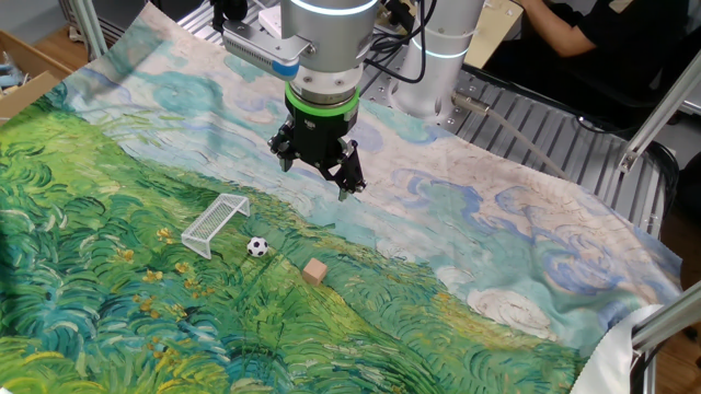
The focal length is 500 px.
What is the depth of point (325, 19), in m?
0.47
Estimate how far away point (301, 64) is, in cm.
52.1
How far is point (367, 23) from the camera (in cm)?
49.7
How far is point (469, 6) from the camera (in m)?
0.93
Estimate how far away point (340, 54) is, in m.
0.51
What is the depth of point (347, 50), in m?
0.51
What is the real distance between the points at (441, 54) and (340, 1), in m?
0.61
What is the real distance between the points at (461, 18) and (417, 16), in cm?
9.9
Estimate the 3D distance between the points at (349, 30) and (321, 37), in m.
0.03
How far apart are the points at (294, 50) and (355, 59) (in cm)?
6.5
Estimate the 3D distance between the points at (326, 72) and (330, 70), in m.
0.004
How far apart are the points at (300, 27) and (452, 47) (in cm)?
59.5
